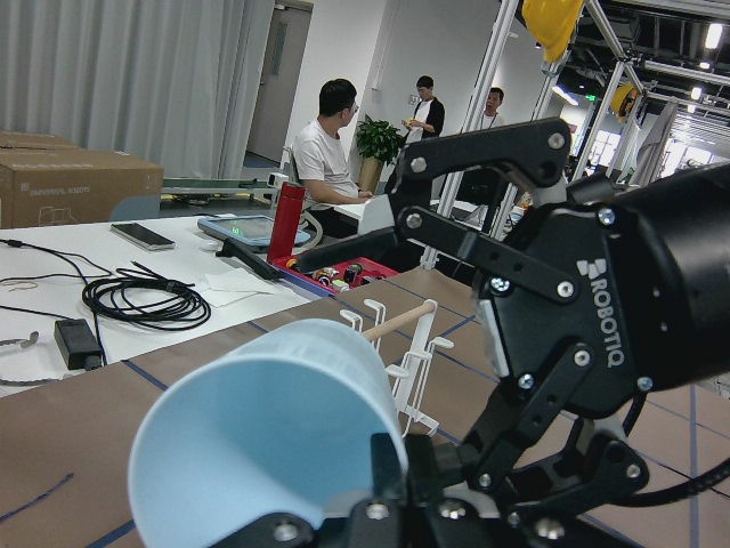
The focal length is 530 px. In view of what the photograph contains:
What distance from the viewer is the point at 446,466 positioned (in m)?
0.190

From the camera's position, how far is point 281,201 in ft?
4.500

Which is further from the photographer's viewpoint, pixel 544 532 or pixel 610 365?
pixel 610 365

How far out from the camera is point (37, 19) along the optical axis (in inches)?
121.90

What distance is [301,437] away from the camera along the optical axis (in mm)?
215

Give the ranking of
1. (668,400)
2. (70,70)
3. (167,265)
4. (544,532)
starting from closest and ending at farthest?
(544,532), (668,400), (167,265), (70,70)

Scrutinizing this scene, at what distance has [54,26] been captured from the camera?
3184 mm

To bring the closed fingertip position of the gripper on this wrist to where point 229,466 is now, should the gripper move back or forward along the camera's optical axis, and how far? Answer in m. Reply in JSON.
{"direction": "forward", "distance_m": 0.026}

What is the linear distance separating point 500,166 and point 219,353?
0.682 m

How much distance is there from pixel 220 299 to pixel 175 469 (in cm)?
100.4

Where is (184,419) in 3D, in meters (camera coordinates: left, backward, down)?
(0.059, -0.169, 0.046)

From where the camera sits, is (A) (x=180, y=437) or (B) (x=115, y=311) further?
(B) (x=115, y=311)

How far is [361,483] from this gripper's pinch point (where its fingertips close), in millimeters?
42

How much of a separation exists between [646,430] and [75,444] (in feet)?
2.887

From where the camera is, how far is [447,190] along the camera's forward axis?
138.3 centimetres

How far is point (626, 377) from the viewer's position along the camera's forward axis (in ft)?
0.619

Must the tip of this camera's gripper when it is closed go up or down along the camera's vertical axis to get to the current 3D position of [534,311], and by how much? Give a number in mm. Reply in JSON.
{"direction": "up", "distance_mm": 45}

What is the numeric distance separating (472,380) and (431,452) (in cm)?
81.1

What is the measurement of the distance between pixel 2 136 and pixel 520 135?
3.588 metres

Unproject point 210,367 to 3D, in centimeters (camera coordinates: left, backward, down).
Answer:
(4.8, -16.1, 2.8)

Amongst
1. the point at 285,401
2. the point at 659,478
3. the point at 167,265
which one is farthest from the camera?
the point at 167,265

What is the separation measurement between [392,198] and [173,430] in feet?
0.343

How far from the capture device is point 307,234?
166.5cm

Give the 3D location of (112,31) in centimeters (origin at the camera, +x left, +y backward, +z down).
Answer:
(169.0, -348.8, -161.9)

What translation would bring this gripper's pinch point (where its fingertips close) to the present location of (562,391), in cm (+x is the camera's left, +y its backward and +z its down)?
(-5.5, -2.3, -1.8)

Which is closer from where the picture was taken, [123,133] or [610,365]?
[610,365]

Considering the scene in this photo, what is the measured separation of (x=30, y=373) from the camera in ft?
2.457
